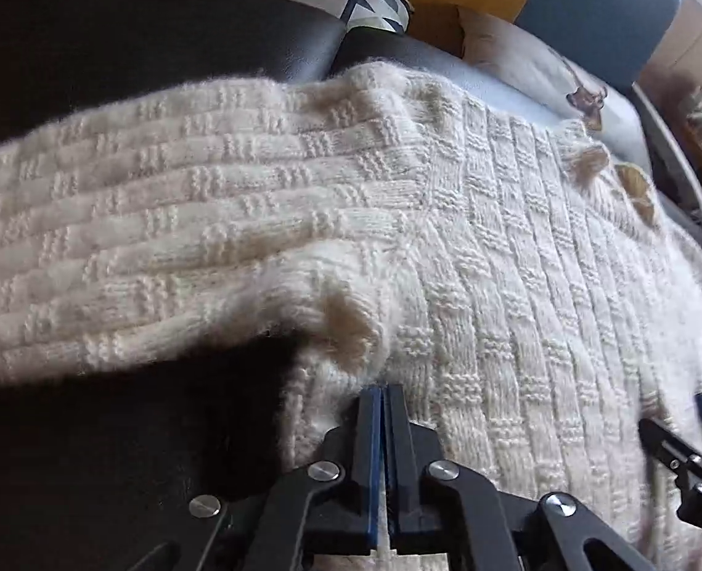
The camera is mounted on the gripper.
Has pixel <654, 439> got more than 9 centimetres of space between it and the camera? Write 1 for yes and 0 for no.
1
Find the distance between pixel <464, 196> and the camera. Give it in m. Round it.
I'd say 0.17 metres.
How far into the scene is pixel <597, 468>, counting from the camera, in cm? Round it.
13 centimetres from the camera.
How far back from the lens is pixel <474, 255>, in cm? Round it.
Roughly 16 centimetres.
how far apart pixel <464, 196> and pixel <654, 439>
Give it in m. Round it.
About 0.17 metres.
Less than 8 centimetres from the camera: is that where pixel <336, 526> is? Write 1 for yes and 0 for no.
1
